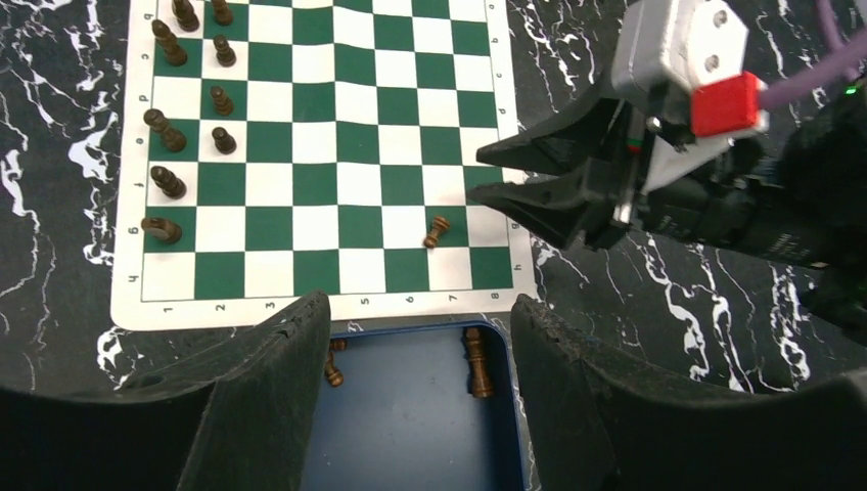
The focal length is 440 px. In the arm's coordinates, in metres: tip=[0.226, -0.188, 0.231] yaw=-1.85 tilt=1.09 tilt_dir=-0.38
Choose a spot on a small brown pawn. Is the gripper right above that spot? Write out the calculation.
Small brown pawn: at (441, 225)
Spot straight below the gripper: (368, 326)
Error right in the image: about 0.056 m
Error up in the image: about 0.083 m
Image right, in the arm's axes = (cos(yaw), sin(yaw)) = (cos(-1.85), sin(-1.85)) = (-0.276, -0.961)
Image up, in the arm's axes = (-sin(yaw), cos(yaw)) = (0.961, -0.276)
Move = error right * image right + error up * image up = 0.056 * (-0.276, -0.961) + 0.083 * (0.961, -0.276) = (0.064, -0.077) m
New position = tip + move = (0.226, -0.188) + (0.064, -0.077) = (0.290, -0.265) m
Distance to move = sqrt(0.064^2 + (-0.077)^2) = 0.100 m
Lined up (within 0.02 m)? 0.100 >= 0.02, so no
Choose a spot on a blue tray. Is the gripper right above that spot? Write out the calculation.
Blue tray: at (407, 435)
Spot straight below the gripper: (368, 326)
Error right in the image: about 0.033 m
Error up in the image: about -0.085 m
Image right, in the arm's axes = (cos(yaw), sin(yaw)) = (cos(-1.85), sin(-1.85)) = (-0.276, -0.961)
Image up, in the arm's axes = (-sin(yaw), cos(yaw)) = (0.961, -0.276)
Move = error right * image right + error up * image up = 0.033 * (-0.276, -0.961) + (-0.085) * (0.961, -0.276) = (-0.091, -0.008) m
New position = tip + move = (0.226, -0.188) + (-0.091, -0.008) = (0.135, -0.196) m
Distance to move = sqrt((-0.091)^2 + (-0.008)^2) = 0.091 m
Lined up (within 0.02 m)? 0.091 >= 0.02, so no
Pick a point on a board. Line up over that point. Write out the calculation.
Board: at (368, 84)
Spot straight below the gripper: (368, 326)
Error right in the image: about -0.007 m
Error up in the image: about 0.211 m
Image right, in the arm's axes = (cos(yaw), sin(yaw)) = (cos(-1.85), sin(-1.85)) = (-0.276, -0.961)
Image up, in the arm's axes = (-sin(yaw), cos(yaw)) = (0.961, -0.276)
Move = error right * image right + error up * image up = -0.007 * (-0.276, -0.961) + 0.211 * (0.961, -0.276) = (0.205, -0.052) m
New position = tip + move = (0.226, -0.188) + (0.205, -0.052) = (0.431, -0.240) m
Distance to move = sqrt(0.205^2 + (-0.052)^2) = 0.211 m
Lined up already (within 0.02 m)? 0.211 >= 0.02, so no
